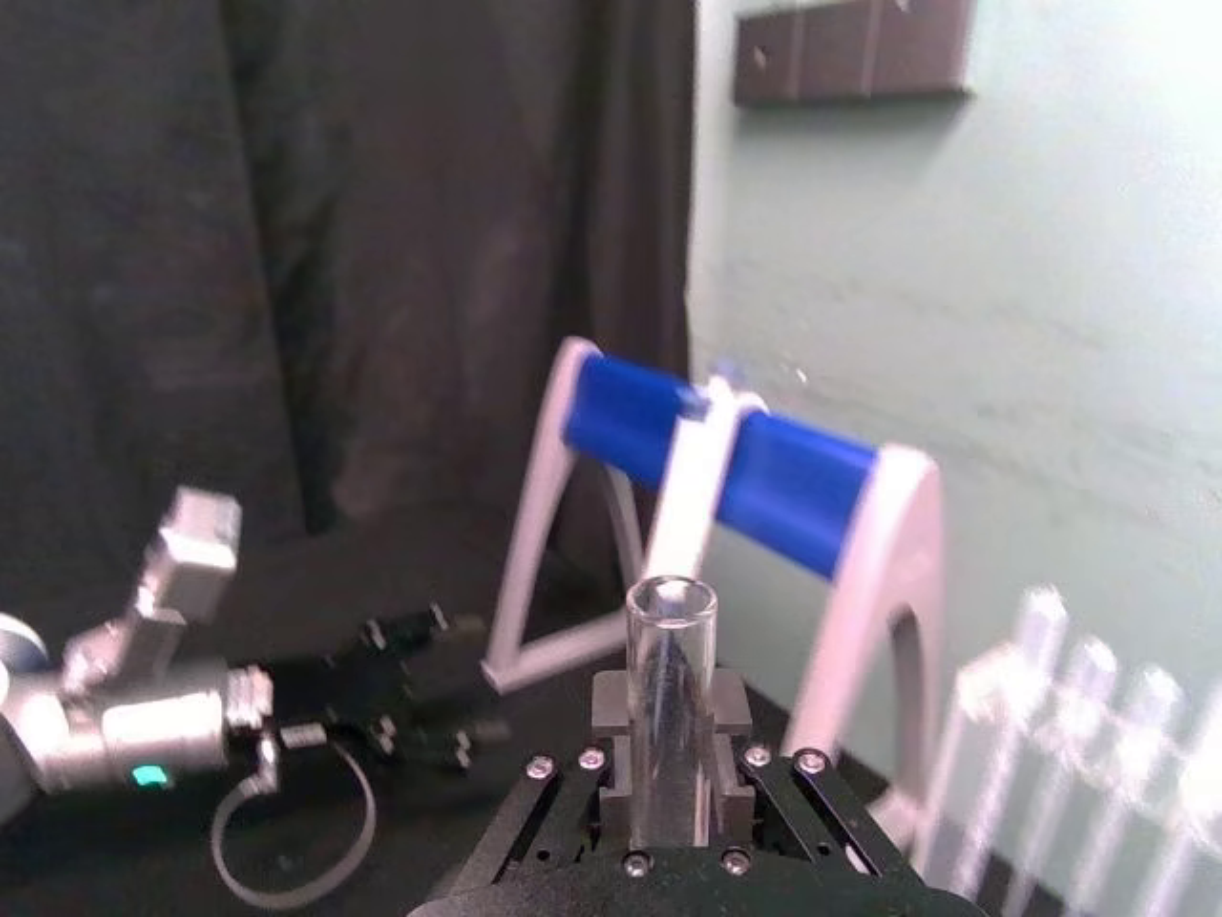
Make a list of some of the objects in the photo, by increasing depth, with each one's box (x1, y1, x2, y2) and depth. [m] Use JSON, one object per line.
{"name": "clear plastic tube", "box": [1065, 667, 1182, 917], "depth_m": 0.287}
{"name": "clear plastic tube", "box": [1002, 638, 1117, 917], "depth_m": 0.304}
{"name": "clear plastic tube", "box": [949, 588, 1067, 900], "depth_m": 0.318}
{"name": "white test tube rack", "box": [913, 619, 1222, 917], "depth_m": 0.713}
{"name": "black curtain", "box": [0, 0, 695, 604], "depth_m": 0.756}

